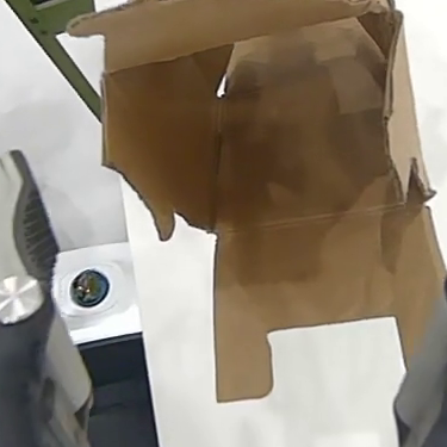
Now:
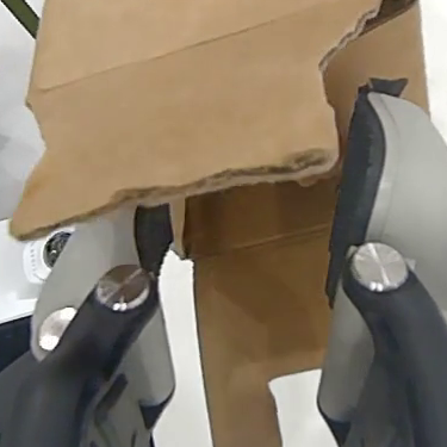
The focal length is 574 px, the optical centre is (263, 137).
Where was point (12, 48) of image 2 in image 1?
[53, 100]
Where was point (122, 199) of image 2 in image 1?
moved
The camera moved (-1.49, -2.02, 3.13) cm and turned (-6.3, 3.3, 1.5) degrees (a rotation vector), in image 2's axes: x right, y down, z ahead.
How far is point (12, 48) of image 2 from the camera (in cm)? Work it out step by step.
Same point in image 1: (53, 100)
Lens distortion: small
Corrected for the turn = (53, 100) rotated by (6.3, -3.3, -1.5) degrees = (10, 40)
Disparity in y = 40 − 48 = -8 px, too small to triangulate
Estimated depth ≈ 123.9 cm
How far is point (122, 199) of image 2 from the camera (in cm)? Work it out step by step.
Same point in image 1: it moved, so can't triangulate
Estimated depth ≈ 9.8 cm
